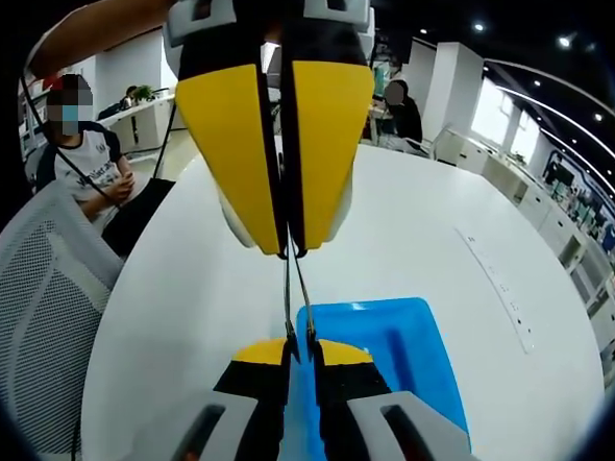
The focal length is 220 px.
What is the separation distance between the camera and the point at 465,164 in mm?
2682

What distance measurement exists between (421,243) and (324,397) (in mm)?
332

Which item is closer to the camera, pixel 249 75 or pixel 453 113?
pixel 249 75

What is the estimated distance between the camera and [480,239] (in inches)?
14.74

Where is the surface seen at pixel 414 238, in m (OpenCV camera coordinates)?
(0.179, 0.012, 0.341)

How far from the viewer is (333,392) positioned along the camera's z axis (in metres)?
0.060

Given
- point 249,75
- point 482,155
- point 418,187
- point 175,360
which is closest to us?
point 249,75

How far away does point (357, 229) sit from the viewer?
33.7 centimetres

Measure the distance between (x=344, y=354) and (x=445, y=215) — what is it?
17.90 inches

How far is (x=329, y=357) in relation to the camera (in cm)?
8.4

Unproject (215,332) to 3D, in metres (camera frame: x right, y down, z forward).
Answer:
(-0.090, 0.098, 0.184)

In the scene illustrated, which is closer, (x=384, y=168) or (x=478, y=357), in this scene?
(x=478, y=357)

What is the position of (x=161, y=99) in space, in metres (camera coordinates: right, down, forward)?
(-2.257, -2.079, 2.425)

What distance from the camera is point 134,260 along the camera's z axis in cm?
23.0

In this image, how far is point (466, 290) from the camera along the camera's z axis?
262 mm

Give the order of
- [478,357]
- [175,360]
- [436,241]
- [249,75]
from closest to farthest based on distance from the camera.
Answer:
[249,75] → [175,360] → [478,357] → [436,241]

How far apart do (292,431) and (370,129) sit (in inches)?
97.14

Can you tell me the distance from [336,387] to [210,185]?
0.412 metres

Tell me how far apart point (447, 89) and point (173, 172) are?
14.518 ft

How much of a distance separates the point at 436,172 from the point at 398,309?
0.650 metres

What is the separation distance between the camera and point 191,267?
240 mm

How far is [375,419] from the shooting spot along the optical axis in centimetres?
4.4

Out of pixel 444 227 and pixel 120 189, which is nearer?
pixel 444 227
